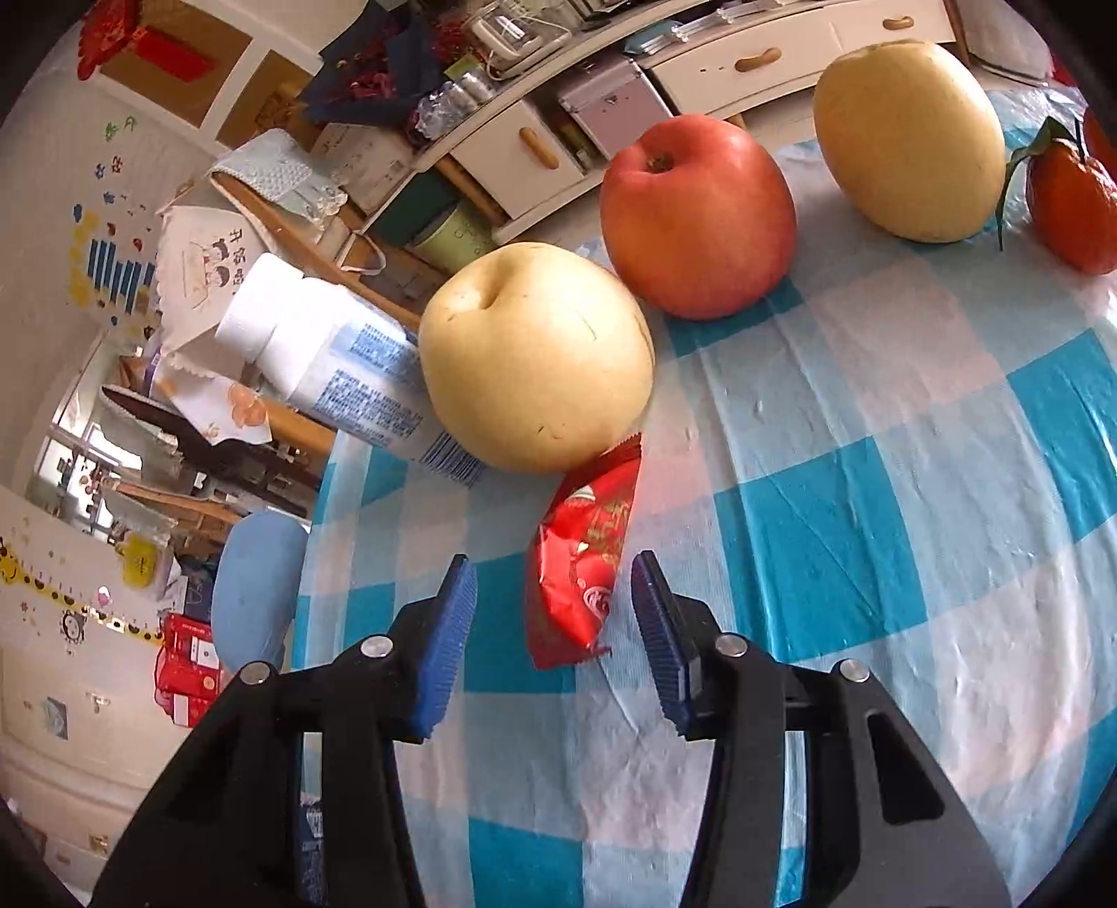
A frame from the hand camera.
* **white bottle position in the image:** (336,364)
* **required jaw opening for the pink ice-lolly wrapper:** No pink ice-lolly wrapper in this image.
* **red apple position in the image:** (699,217)
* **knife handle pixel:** Not in this picture.
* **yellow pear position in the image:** (538,357)
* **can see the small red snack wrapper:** 1.
